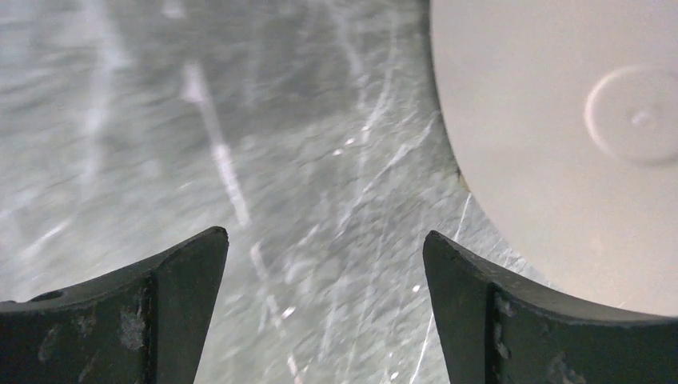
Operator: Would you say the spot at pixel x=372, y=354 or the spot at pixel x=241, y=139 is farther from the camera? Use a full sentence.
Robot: Of the spot at pixel x=372, y=354 and the spot at pixel x=241, y=139, the one farther from the camera is the spot at pixel x=372, y=354.
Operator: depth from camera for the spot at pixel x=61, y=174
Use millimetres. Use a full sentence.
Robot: Looking through the camera, the spot at pixel x=61, y=174 is about 170 mm away.
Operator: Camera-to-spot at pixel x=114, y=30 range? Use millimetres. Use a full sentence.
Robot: The camera's distance to the spot at pixel x=114, y=30 comes out to 160 mm.
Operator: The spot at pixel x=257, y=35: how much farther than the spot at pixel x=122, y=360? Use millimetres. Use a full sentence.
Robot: From the camera, the spot at pixel x=257, y=35 is more distant than the spot at pixel x=122, y=360 by 107 mm.
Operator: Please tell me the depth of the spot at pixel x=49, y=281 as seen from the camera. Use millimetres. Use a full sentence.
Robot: The spot at pixel x=49, y=281 lies at roughly 184 mm from the camera.
